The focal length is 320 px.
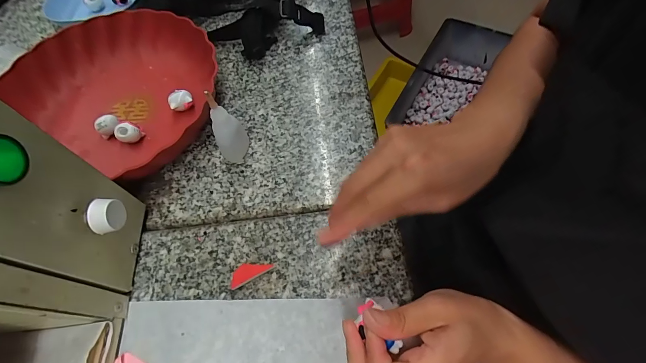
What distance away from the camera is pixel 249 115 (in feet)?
1.220

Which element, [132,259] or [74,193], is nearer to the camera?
[74,193]

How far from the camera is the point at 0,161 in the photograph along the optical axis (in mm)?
168

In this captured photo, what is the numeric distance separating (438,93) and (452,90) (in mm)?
48

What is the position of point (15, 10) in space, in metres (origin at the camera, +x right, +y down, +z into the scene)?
(-0.481, -0.269, 0.504)

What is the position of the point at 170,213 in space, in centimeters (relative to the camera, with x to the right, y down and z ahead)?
(-15.1, 3.1, 31.9)

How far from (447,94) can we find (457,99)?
42mm

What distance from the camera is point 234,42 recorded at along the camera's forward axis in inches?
16.99

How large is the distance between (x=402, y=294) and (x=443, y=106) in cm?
98.7

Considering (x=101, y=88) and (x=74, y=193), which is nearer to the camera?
(x=74, y=193)

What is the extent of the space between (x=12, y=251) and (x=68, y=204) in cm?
4.8

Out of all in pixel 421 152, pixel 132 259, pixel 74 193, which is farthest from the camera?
pixel 132 259

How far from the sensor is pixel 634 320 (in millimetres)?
177

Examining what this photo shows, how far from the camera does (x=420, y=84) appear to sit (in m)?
1.188

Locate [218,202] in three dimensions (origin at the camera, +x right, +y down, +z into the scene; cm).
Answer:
(-10.4, 2.1, 32.0)

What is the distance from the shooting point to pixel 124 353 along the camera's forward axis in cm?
25.5

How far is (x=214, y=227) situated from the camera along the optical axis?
30.2 cm

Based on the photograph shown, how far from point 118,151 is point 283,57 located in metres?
0.224

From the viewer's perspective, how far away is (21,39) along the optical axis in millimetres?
466

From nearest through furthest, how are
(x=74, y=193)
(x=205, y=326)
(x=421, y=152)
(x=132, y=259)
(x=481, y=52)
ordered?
(x=421, y=152)
(x=74, y=193)
(x=205, y=326)
(x=132, y=259)
(x=481, y=52)

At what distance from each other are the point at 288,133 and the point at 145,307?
0.695ft

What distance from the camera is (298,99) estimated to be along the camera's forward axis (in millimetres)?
380

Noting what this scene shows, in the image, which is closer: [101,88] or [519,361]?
[519,361]
